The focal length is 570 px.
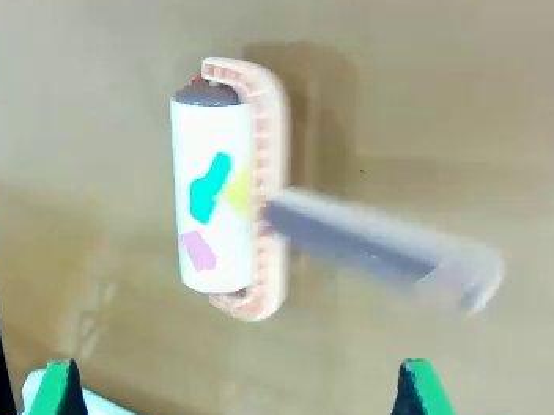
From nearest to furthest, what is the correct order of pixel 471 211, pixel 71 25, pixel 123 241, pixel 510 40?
pixel 510 40
pixel 471 211
pixel 71 25
pixel 123 241

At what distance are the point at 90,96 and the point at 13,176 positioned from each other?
9.7 cm

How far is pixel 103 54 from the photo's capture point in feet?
1.062

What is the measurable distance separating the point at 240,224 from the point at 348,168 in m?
0.071

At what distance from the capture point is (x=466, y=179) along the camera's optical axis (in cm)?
27.7

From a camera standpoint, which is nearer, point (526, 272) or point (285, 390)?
point (526, 272)

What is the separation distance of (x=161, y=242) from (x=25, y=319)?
0.172 m

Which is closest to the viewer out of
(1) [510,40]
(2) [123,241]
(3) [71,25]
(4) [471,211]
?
(1) [510,40]

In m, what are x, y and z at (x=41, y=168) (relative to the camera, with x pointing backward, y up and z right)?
(-0.371, 0.027, -0.162)

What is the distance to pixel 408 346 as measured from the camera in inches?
12.88

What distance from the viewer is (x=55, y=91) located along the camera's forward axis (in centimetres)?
34.4

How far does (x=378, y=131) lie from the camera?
0.284m

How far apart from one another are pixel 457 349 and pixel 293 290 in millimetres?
104

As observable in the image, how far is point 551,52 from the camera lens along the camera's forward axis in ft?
0.779

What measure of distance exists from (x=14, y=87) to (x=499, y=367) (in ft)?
1.170

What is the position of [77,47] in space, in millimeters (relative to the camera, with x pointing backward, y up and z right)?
(-327, 99, -122)

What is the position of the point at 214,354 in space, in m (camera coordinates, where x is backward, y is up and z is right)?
(-0.386, -0.102, -0.043)

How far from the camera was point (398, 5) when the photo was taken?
10.11 inches

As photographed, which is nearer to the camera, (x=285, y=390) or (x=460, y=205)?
(x=460, y=205)

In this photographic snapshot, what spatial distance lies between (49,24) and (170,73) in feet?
0.298

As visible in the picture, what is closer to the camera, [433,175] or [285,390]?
[433,175]

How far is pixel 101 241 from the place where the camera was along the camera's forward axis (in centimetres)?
38.2

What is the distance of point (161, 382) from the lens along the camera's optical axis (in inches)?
16.33
